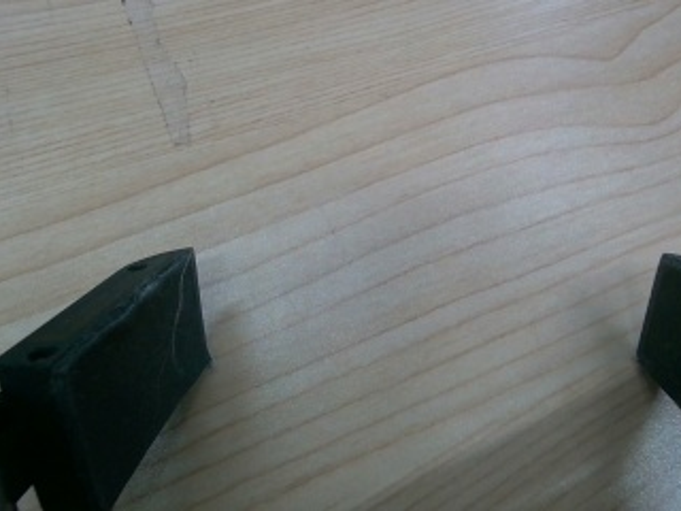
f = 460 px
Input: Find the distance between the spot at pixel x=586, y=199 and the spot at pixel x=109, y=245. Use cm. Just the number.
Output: 11.6
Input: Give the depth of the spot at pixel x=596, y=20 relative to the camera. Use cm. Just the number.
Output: 13.4
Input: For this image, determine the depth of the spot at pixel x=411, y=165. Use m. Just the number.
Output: 0.117
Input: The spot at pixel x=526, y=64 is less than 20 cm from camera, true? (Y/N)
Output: Y
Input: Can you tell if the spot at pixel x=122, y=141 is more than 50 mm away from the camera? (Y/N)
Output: Y
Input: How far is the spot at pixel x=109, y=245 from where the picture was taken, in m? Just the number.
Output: 0.114
